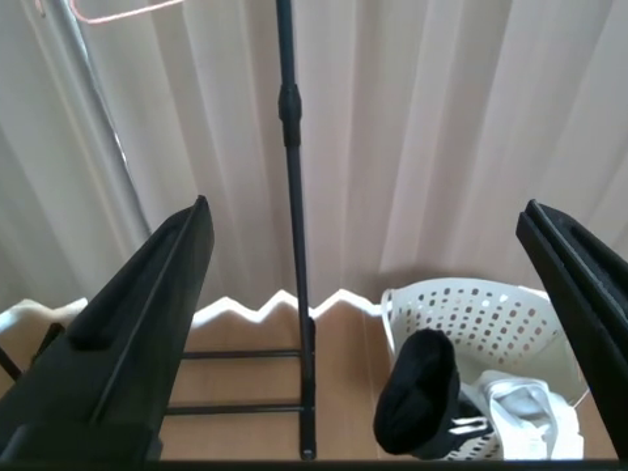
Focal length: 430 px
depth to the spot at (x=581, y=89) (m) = 0.88
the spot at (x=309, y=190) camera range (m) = 1.06
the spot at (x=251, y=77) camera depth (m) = 0.90
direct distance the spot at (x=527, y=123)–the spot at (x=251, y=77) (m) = 0.62
